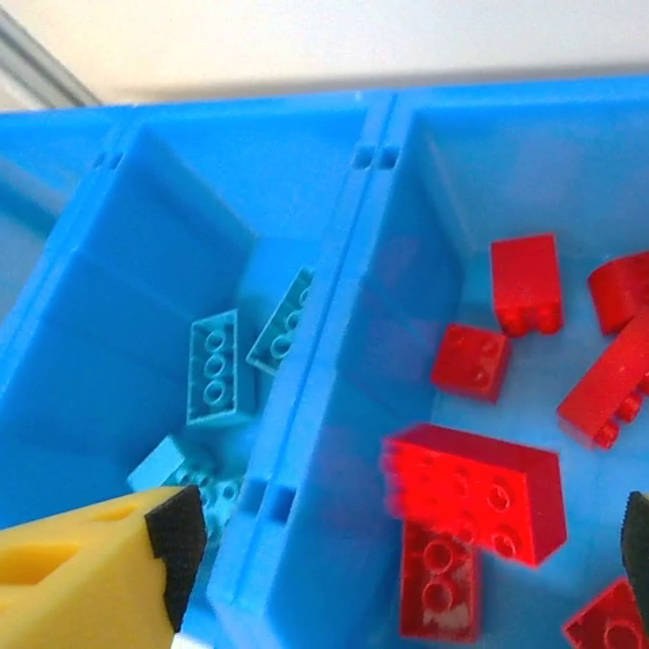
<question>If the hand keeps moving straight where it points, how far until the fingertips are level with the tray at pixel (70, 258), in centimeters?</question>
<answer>16.4</answer>
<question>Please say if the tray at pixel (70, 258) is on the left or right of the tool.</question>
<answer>left</answer>
